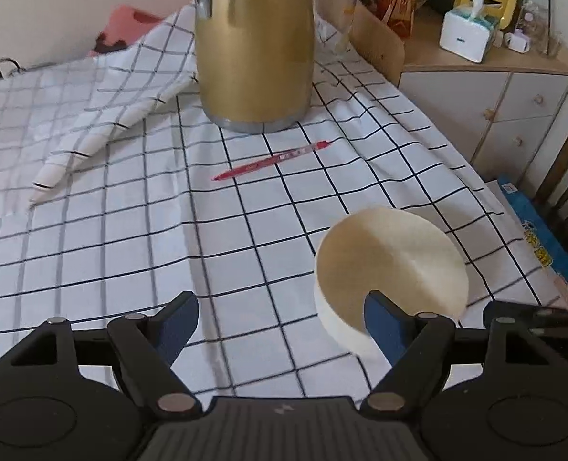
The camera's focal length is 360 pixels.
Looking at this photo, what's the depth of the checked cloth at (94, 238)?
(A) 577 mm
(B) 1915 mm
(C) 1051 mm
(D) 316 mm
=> (D) 316 mm
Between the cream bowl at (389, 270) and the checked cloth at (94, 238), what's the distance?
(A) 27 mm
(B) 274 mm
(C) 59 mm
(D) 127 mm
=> (B) 274 mm
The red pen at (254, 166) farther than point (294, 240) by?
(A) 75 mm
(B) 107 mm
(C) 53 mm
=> (C) 53 mm
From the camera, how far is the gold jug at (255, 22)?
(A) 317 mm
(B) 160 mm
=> (A) 317 mm
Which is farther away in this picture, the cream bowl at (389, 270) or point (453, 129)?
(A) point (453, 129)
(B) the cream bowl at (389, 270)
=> (A) point (453, 129)
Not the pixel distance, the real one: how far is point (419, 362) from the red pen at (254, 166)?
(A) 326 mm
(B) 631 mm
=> (A) 326 mm
